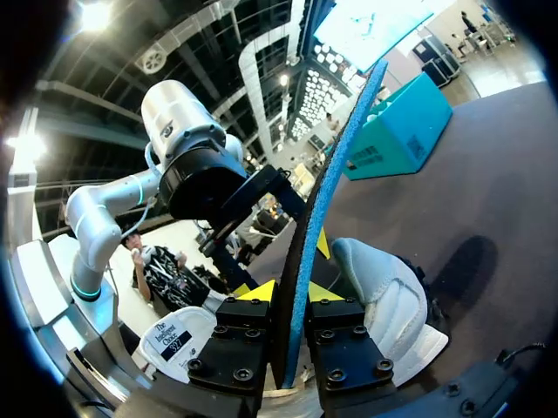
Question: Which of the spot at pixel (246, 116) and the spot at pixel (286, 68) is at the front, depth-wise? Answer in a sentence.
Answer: It looks like the spot at pixel (286, 68) is nearer.

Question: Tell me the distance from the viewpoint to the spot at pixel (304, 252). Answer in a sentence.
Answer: I'd estimate 7.4 centimetres.

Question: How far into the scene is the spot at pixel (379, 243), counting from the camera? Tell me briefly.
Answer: Close to 26.4 centimetres.

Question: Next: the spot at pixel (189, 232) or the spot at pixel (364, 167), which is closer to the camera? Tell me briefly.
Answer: The spot at pixel (364, 167).

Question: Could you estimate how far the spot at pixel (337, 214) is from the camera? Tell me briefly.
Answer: Looks like 50.7 centimetres.

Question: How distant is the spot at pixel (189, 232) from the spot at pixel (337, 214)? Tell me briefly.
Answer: Straight line: 526.4 centimetres.

